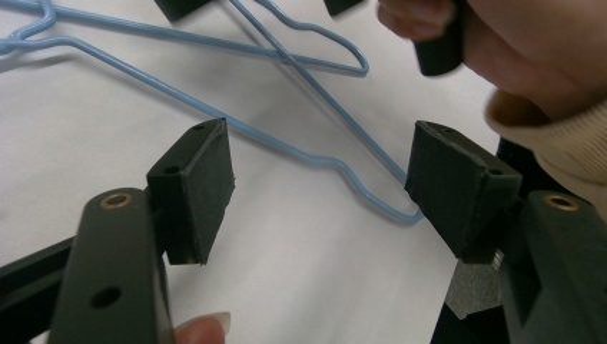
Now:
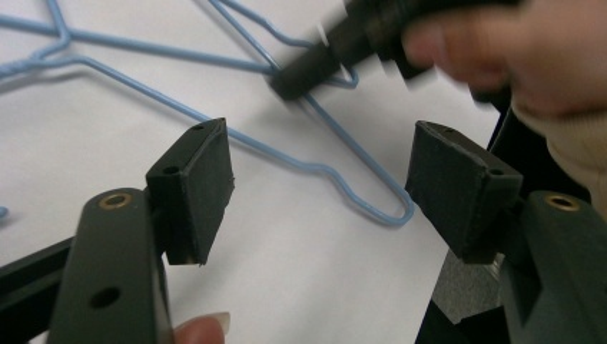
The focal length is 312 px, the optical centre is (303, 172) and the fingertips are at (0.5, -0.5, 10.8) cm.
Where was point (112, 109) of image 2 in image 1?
[103, 97]
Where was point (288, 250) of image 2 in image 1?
[294, 249]
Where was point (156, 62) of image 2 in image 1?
[152, 45]
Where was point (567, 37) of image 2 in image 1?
out of view
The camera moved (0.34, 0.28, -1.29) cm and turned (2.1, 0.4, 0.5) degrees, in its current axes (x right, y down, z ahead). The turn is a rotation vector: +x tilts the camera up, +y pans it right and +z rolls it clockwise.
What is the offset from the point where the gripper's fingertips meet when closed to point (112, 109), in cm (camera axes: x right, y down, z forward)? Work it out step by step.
Match in image 1: (103, 97)
Lens distortion: small
Without the rotation = (103, 97) rotated by (-2.1, -0.4, -0.5) degrees = (101, 110)
Shift in x = 101 - 112 = -11 px
Pixels from centre = 101 - 303 = -202 px
Depth = (focal length × move right - pixels from centre × move ahead) / shift = (312 × 0.34 - (-202) × (-1.29)) / (-11) = (106.08 - 260.58) / (-11) = -154.5 / (-11) = 14.0 cm
Right of the camera = (x - centre x) × depth / focal length = (112 - 303) × 14.0 / 312 = -8.6 cm
Down from the camera = (y - centre y) × depth / focal length = (109 - 172) × 14.0 / 312 = -2.8 cm
Offset = (right, down, depth) - fingertips = (-8.6, -2.8, 14.0) - (0.5, -0.5, 10.8) = (-9.1, -2.3, 3.2) cm
If I closed now, would that point be between the fingertips? no
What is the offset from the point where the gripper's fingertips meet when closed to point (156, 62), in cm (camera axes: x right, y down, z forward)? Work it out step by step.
Match in image 1: (152, 45)
Lens distortion: small
Without the rotation = (152, 45) rotated by (-2.1, -0.4, -0.5) degrees = (150, 59)
Shift in x = 150 - 156 = -6 px, too small to triangulate
Depth by eye ≈ 17.5 cm
Right of the camera = (x - centre x) × depth / focal length = (156 - 303) × 17.5 / 312 = -8.2 cm
Down from the camera = (y - centre y) × depth / focal length = (62 - 172) × 17.5 / 312 = -6.2 cm
Offset = (right, down, depth) - fingertips = (-8.2, -6.2, 17.5) - (0.5, -0.5, 10.8) = (-8.7, -5.7, 6.7) cm
If I closed now, would that point be between the fingertips? no
